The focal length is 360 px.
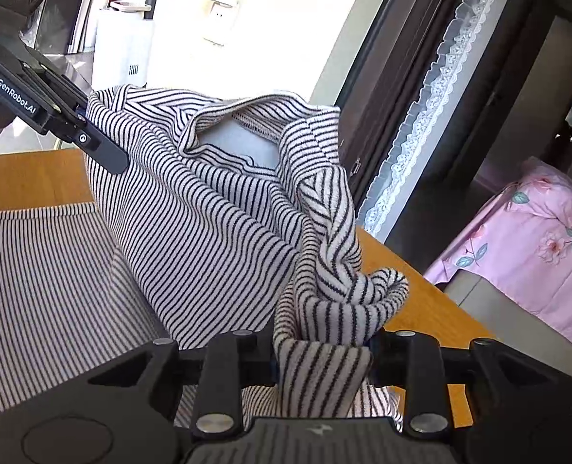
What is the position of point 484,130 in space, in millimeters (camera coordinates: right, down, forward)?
(1664, -870, 2658)

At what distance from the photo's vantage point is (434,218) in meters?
2.04

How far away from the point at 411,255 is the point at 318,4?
1184mm

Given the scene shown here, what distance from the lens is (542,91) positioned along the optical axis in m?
2.75

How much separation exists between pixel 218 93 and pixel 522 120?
343.6cm

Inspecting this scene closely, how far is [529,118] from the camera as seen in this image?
9.596 ft

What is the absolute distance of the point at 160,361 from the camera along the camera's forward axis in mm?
76

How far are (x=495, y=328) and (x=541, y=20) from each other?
2792 millimetres

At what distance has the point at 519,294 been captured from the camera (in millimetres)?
977

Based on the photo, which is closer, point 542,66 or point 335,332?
point 335,332

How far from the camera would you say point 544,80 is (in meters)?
2.69

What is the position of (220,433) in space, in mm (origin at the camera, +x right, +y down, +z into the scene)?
(-12, 34, 54)

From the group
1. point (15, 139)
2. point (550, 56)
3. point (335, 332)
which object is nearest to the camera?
point (335, 332)

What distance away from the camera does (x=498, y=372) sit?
0.07m

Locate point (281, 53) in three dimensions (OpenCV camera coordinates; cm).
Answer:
(-1.5, -34.5, 64.1)

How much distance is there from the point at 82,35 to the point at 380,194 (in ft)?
10.61

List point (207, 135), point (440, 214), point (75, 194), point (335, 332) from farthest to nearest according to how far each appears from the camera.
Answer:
point (440, 214) → point (75, 194) → point (207, 135) → point (335, 332)

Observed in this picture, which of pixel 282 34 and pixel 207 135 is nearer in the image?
pixel 207 135

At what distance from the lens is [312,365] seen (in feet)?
0.30

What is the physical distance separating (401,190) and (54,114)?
832 millimetres

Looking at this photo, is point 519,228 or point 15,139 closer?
point 519,228

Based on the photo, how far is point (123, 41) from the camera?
652 mm

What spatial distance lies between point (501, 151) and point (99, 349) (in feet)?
12.60
